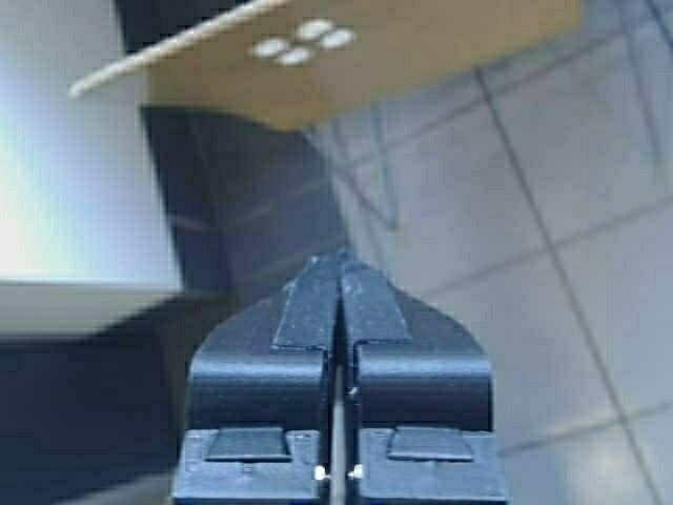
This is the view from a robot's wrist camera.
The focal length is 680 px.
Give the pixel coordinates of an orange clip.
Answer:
not in this picture
Estimate how far from the lens the point at (518, 233) is.
Answer:
113.3 centimeters
Point to any table.
Answer:
(85, 178)
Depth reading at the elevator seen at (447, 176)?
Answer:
can't see any elevator
